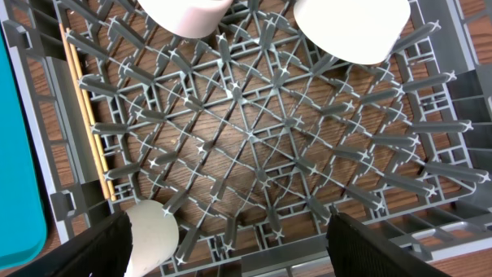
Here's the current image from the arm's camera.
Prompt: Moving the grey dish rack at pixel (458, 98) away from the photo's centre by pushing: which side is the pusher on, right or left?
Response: Left.

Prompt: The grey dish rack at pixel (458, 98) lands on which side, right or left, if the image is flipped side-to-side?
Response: Left.

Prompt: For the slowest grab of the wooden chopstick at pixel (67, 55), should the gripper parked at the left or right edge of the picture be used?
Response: Right.

